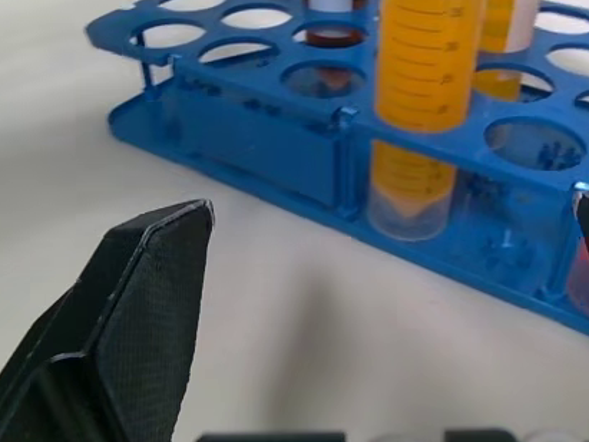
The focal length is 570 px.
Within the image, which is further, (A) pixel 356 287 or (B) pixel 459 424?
(A) pixel 356 287

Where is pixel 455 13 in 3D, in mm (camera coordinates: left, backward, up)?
(-41, -142, 53)

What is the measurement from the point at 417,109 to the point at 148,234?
0.101 m

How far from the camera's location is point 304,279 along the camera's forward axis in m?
0.179

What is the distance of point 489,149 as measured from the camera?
0.156m

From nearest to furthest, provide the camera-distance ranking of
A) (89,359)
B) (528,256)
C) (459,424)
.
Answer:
1. (89,359)
2. (459,424)
3. (528,256)

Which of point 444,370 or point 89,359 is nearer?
point 89,359

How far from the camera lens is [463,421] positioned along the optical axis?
0.138m

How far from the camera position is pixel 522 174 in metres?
0.146

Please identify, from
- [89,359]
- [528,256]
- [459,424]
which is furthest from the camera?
[528,256]

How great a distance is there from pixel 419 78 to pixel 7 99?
206mm

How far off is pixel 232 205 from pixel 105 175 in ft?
0.179

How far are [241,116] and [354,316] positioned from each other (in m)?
0.079

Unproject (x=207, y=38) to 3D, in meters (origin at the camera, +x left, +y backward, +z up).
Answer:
(0.033, -0.219, 0.070)

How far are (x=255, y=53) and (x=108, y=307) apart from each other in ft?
0.547

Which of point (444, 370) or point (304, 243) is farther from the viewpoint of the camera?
point (304, 243)

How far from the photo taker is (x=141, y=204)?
211 mm

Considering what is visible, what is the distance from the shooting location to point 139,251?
0.252ft

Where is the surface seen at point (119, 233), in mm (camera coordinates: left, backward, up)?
(24, -82, -2)

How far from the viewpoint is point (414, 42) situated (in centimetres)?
14.7

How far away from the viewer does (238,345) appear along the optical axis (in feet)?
0.527

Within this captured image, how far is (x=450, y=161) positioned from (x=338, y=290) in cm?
5.2

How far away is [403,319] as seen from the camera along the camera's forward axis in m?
0.165
